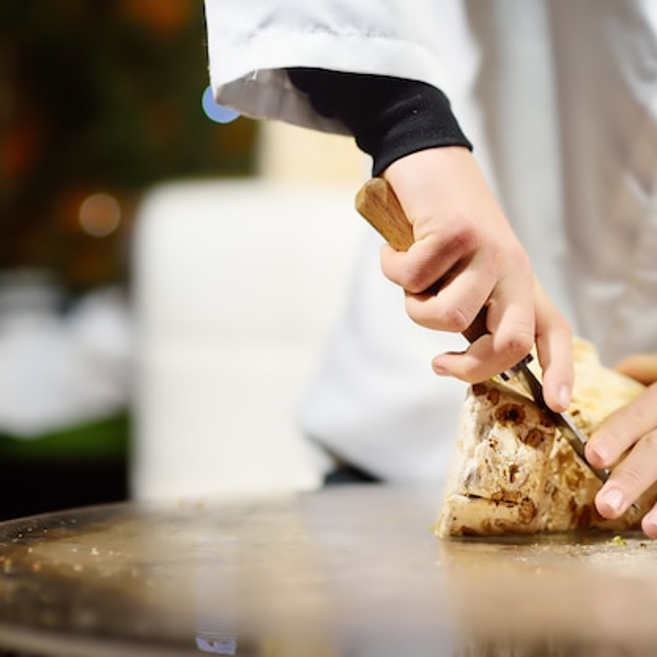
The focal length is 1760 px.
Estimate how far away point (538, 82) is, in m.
1.240
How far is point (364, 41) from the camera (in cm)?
100.4
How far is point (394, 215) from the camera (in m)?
0.949
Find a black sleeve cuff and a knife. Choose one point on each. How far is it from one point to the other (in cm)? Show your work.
Black sleeve cuff: pixel (383, 112), depth ≈ 101.0 cm
Knife: pixel (404, 238), depth ≈ 95.4 cm
Offset in the image plane ≈ 7.7 cm
Depth offset = 101.0 - 95.4 = 5.6 cm
Straight-line distance = √(offset in the image plane² + depth offset²) = √(7.7² + 5.6²) = 9.5 cm
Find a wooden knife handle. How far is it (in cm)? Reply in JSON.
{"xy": [399, 232], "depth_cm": 95.3}
